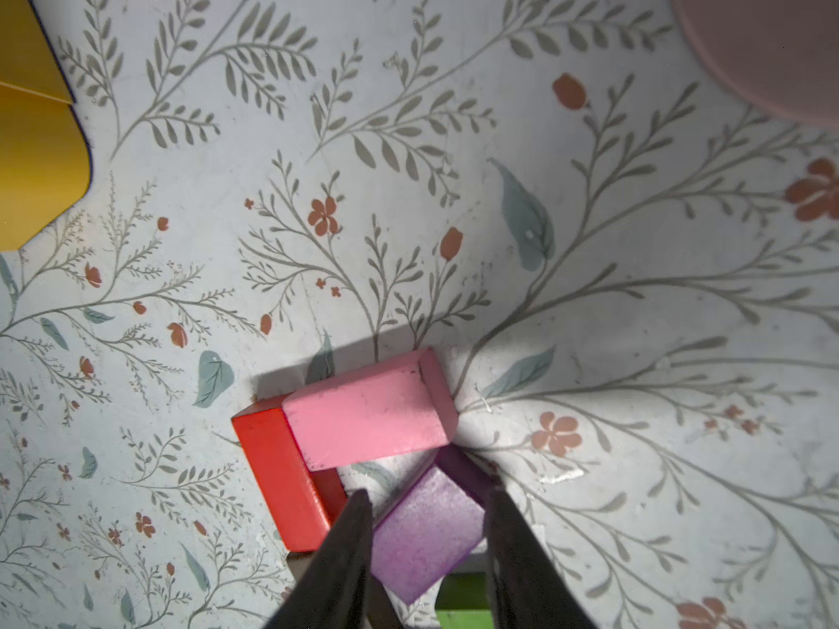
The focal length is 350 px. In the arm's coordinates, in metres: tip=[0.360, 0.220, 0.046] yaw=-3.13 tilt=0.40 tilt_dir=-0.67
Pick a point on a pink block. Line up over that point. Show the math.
Pink block: at (370, 413)
Spot straight below the gripper: (468, 434)
Error right in the image ~ -0.031 m
Error up in the image ~ 0.010 m
Image right, in the arm's axes = (cos(yaw), sin(yaw)) = (cos(-3.13), sin(-3.13)) = (-1.000, -0.012)
Image up, in the arm's axes = (-sin(yaw), cos(yaw)) = (0.012, -1.000)
Move = error right * image right + error up * image up = -0.031 * (-1.000, -0.012) + 0.010 * (0.012, -1.000) = (0.031, -0.010) m
Target = tip + move = (0.360, 0.220) + (0.031, -0.010) = (0.391, 0.210) m
Distance to move = sqrt(0.031**2 + (-0.010)**2) = 0.033 m
Lined up before the move (within 0.02 m)? 0.033 >= 0.02, so no
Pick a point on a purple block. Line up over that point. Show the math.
Purple block: at (425, 534)
Spot straight below the gripper: (468, 434)
Error right in the image ~ -0.011 m
Error up in the image ~ -0.033 m
Image right, in the arm's axes = (cos(yaw), sin(yaw)) = (cos(-3.13), sin(-3.13)) = (-1.000, -0.012)
Image up, in the arm's axes = (-sin(yaw), cos(yaw)) = (0.012, -1.000)
Move = error right * image right + error up * image up = -0.011 * (-1.000, -0.012) + (-0.033) * (0.012, -1.000) = (0.011, 0.033) m
Target = tip + move = (0.360, 0.220) + (0.011, 0.033) = (0.371, 0.253) m
Distance to move = sqrt(0.011**2 + 0.033**2) = 0.035 m
Lined up before the move (within 0.02 m)? 0.035 >= 0.02, so no
